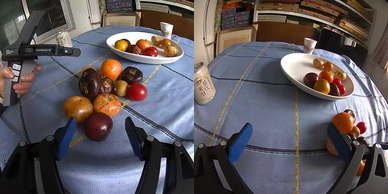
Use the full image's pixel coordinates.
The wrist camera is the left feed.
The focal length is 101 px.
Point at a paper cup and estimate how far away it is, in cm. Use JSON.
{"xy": [166, 29], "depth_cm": 33.6}
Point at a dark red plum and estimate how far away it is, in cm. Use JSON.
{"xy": [98, 126], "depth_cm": 11.5}
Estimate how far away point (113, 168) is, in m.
0.10
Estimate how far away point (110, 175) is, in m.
0.09
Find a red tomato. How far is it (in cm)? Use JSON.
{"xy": [137, 92], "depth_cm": 15.3}
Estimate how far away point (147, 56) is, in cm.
19.3
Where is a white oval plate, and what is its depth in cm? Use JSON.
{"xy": [133, 57], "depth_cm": 21.8}
